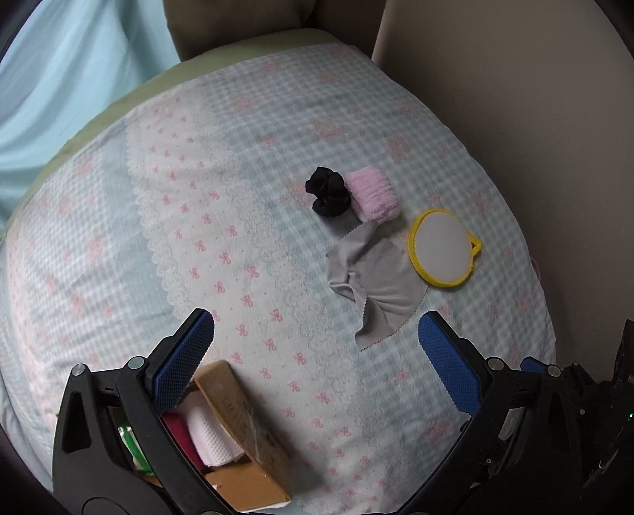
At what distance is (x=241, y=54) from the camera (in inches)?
16.04

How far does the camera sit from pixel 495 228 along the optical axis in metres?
0.330

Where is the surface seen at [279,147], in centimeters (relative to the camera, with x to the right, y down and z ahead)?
(-5.7, -14.1, 34.1)

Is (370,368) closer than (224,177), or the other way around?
(370,368)

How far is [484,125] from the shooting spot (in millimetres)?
431

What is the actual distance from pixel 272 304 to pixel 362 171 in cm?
20.0

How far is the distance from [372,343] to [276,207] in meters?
0.214

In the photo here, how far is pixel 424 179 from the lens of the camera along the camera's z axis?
343mm

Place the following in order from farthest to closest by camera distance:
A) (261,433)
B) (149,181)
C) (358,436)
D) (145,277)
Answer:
1. (149,181)
2. (145,277)
3. (358,436)
4. (261,433)

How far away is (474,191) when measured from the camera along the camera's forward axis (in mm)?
343

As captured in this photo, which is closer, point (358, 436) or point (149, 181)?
point (358, 436)

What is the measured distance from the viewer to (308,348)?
0.907ft

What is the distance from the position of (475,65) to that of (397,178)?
15.01 inches

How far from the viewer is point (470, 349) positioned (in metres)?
0.068

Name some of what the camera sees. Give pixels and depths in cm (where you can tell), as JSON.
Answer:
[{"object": "crumpled grey cloth", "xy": [373, 285], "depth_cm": 30.0}, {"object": "bed", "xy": [238, 238], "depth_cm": 30.5}, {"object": "pink rolled towel", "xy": [375, 194], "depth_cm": 28.7}, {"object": "light blue curtain", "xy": [60, 79]}, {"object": "cardboard box", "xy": [246, 436], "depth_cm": 17.4}]

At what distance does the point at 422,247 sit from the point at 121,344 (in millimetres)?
452

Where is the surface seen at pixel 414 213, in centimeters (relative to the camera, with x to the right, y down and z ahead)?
(13.7, -4.1, 32.7)

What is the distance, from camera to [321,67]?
401 millimetres
